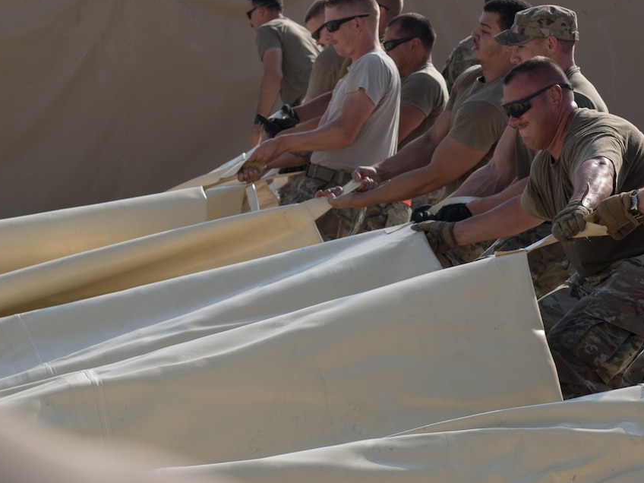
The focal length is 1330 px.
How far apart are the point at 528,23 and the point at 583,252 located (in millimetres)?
1268

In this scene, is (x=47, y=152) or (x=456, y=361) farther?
(x=47, y=152)

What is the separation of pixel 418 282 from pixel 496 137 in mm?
2066

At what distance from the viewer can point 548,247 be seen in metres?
4.99

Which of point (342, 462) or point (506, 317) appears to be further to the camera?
point (506, 317)

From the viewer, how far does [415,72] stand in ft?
22.3

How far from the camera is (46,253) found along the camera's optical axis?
5178 mm

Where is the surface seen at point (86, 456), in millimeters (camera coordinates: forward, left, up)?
(569, 98, -90)

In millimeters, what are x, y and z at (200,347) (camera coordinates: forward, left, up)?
(3496, 315, -274)

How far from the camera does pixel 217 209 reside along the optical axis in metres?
5.89

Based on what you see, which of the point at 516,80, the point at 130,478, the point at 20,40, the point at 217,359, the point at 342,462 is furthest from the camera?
the point at 20,40

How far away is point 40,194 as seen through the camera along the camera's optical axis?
36.0 feet

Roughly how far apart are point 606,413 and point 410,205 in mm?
4032

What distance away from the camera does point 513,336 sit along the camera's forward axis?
11.7 feet

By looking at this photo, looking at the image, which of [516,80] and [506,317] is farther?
[516,80]

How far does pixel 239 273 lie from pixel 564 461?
5.70ft

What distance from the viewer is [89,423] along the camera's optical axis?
3.23 m

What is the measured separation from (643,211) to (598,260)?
1.38 feet

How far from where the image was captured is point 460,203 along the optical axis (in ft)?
16.0

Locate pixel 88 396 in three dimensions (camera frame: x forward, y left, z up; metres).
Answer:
(3.27, 0.56, -0.37)

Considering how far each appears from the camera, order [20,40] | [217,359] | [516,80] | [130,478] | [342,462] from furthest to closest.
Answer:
[20,40]
[516,80]
[217,359]
[342,462]
[130,478]

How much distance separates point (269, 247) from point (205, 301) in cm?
91

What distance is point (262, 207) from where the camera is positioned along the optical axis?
19.7 feet
